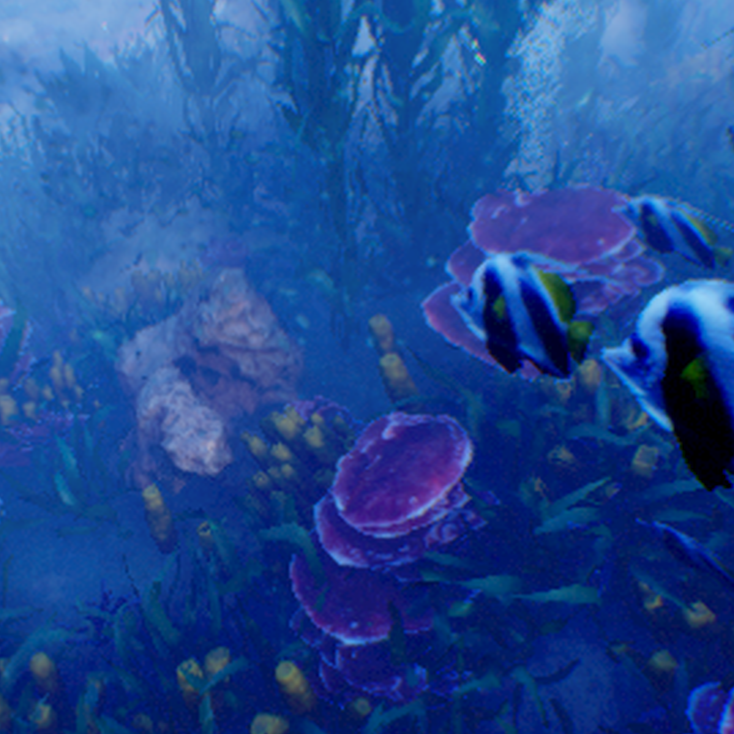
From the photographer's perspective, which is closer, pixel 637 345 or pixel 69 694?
pixel 637 345

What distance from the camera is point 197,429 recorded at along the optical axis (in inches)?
277

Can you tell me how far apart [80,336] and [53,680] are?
16.3ft

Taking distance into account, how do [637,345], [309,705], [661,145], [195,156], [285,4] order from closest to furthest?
[637,345], [309,705], [285,4], [661,145], [195,156]

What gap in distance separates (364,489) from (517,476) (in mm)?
958

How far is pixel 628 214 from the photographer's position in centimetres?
561

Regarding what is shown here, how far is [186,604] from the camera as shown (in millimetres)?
5956

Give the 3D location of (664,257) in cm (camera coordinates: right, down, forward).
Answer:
(229, -81, 791)

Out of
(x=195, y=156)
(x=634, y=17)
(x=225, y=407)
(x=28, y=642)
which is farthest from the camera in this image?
(x=634, y=17)

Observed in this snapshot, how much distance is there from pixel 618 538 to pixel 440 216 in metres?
3.54

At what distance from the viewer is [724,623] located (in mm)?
5138

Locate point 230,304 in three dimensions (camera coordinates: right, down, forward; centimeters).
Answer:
(-123, -52, 761)

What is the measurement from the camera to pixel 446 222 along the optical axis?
8116 millimetres

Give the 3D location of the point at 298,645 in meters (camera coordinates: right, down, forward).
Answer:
(-0.44, 1.73, 5.25)

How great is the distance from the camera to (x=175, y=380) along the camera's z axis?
295 inches

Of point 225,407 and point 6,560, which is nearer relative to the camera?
point 6,560

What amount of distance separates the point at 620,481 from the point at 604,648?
3.43 feet

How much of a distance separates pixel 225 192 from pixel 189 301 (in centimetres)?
313

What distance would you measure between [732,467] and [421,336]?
20.4 feet

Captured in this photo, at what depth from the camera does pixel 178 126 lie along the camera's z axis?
1375 cm

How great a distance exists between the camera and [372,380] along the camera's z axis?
770 centimetres

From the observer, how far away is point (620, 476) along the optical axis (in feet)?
19.8
